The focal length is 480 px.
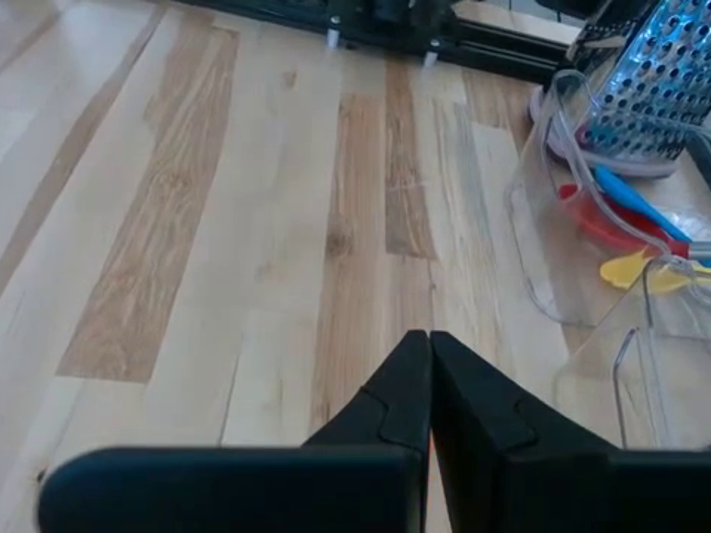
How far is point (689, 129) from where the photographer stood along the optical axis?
1.388 ft

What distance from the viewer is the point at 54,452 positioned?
236 mm

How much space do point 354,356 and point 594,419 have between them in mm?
160

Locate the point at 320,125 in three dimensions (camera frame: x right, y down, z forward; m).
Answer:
(-0.030, -0.124, 0.424)

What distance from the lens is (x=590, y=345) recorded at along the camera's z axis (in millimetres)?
333

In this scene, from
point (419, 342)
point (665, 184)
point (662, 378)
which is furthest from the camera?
point (665, 184)

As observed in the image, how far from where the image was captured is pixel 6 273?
28.6 centimetres

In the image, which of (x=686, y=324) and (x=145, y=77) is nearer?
(x=686, y=324)

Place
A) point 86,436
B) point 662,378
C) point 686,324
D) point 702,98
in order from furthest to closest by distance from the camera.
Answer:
point 702,98 > point 686,324 > point 662,378 > point 86,436

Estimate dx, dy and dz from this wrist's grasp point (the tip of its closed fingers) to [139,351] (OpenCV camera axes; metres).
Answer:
(-0.137, 0.028, 0.165)

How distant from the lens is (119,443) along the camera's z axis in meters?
0.243

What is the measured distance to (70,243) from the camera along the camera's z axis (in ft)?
1.003

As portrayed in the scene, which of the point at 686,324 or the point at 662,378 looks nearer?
the point at 662,378

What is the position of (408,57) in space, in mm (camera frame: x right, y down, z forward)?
(59, -231, 524)

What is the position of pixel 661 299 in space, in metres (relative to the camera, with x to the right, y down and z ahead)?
(0.249, 0.027, 0.374)

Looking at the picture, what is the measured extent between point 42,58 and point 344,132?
0.827ft

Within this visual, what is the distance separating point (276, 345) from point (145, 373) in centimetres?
7.1

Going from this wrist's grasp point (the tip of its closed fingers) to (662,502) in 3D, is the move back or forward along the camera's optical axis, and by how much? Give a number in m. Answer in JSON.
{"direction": "back", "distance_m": 0.075}

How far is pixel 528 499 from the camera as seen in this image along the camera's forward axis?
0.163 ft

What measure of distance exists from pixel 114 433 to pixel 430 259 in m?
0.225

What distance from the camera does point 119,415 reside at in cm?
25.1

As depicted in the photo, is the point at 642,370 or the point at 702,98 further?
the point at 702,98

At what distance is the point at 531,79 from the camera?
1.787 ft

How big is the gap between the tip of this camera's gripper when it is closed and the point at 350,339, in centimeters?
19.7

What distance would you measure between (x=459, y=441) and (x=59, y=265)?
295 mm

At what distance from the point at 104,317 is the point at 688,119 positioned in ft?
1.610

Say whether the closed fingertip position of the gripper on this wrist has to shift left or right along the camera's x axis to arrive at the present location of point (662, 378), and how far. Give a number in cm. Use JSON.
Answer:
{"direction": "right", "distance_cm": 20.3}
